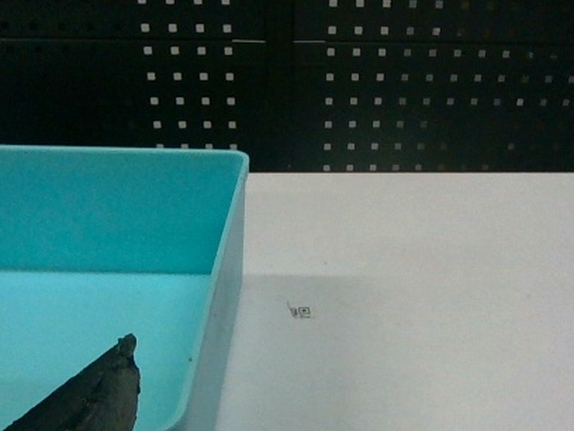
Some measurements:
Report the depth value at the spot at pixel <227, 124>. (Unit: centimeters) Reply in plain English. The distance between the lens and the spot at pixel <227, 124> is 84.0 centimeters.
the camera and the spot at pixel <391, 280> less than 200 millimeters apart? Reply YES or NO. NO
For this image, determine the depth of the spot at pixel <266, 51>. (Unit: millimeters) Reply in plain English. In camera coordinates, the spot at pixel <266, 51> has a depth of 789 millimeters.
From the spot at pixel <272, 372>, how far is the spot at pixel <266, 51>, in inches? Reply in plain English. Between the spot at pixel <272, 372> and the spot at pixel <266, 51>, the distance is 21.2 inches.
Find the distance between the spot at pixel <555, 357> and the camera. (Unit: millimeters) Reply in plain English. Relative to the camera, the spot at pixel <555, 357> sits at a depth of 368 millimeters.
